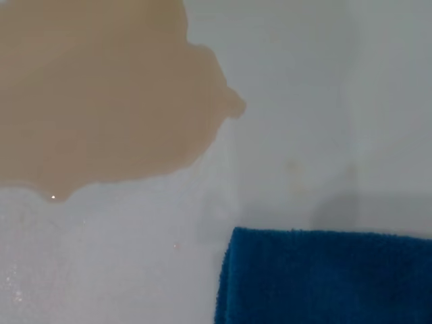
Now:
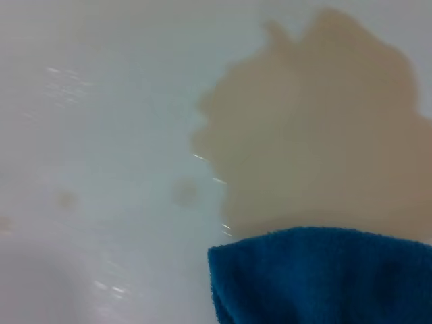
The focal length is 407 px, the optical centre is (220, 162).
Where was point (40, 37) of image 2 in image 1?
out of view
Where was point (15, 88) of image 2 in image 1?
out of view
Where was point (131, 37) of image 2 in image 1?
out of view
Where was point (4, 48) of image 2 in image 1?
out of view
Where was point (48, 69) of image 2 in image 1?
out of view
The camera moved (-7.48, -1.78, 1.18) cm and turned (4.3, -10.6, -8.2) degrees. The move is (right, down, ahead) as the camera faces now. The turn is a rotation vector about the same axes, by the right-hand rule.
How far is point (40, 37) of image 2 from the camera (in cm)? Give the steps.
Match in image 1: out of view, so can't triangulate
Depth ≈ 23.9 cm
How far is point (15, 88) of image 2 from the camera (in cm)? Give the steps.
Match in image 1: out of view, so can't triangulate
Depth ≈ 23.2 cm
